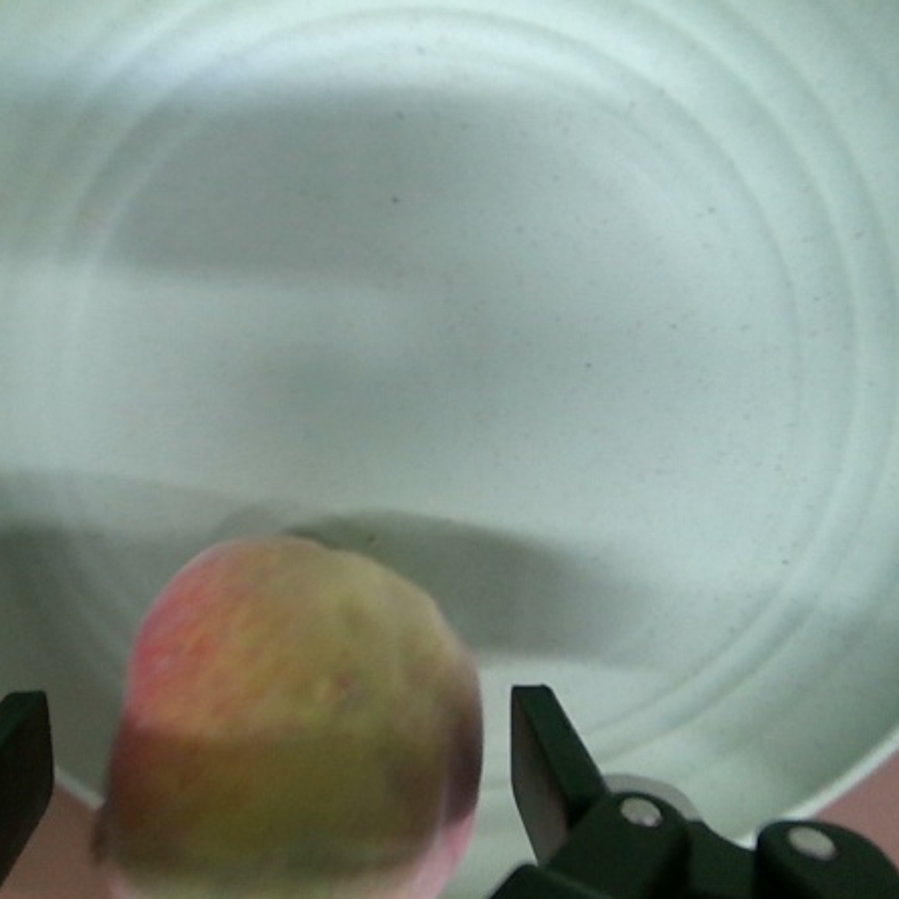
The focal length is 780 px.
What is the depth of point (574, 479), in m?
0.166
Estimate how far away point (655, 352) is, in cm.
15.5
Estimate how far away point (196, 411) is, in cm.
17.2
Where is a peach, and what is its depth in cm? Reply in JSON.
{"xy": [295, 762], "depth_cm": 12.7}
